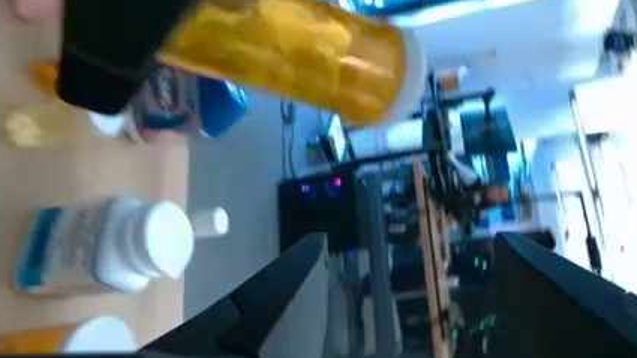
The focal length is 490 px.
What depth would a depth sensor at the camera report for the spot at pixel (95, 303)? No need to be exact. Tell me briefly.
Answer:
Depth: 1 foot.
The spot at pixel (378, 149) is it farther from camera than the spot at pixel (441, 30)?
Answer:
No
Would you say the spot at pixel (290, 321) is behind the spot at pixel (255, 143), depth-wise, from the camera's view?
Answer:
No
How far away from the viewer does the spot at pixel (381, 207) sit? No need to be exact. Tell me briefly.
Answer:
The spot at pixel (381, 207) sits about 10 feet away.
